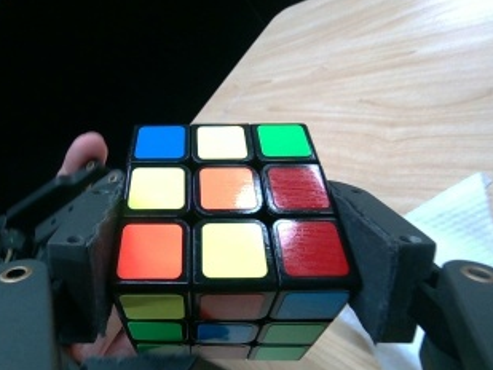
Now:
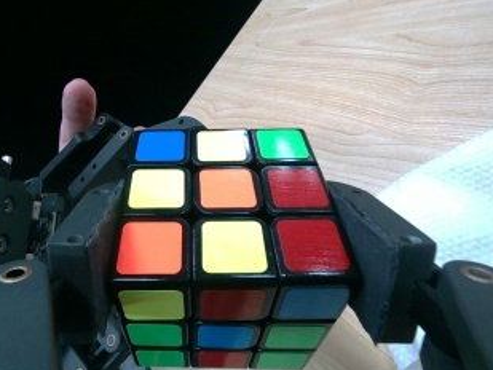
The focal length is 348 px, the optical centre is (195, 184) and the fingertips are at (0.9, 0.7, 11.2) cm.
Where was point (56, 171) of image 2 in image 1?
[27, 210]
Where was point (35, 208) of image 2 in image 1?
out of view
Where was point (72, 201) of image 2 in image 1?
[36, 243]
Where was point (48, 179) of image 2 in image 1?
[15, 218]
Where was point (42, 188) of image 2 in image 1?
[4, 226]
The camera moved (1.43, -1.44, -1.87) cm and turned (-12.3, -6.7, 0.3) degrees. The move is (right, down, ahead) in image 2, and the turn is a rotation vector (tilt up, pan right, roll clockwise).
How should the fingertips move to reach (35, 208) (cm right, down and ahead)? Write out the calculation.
Same point in image 1: out of view, so can't triangulate
Depth by eye ~ 17.8 cm
Right of the camera = (x - centre x) * depth / focal length = (35 - 195) * 17.8 / 348 = -8.2 cm
Down from the camera = (y - centre y) * depth / focal length = (208 - 184) * 17.8 / 348 = 1.2 cm
From the fingertips = (right, down, depth) - fingertips = (-8.2, 1.2, 17.8) - (0.9, 0.7, 11.2) = (-9.1, 0.5, 6.6) cm
Between the fingers? no
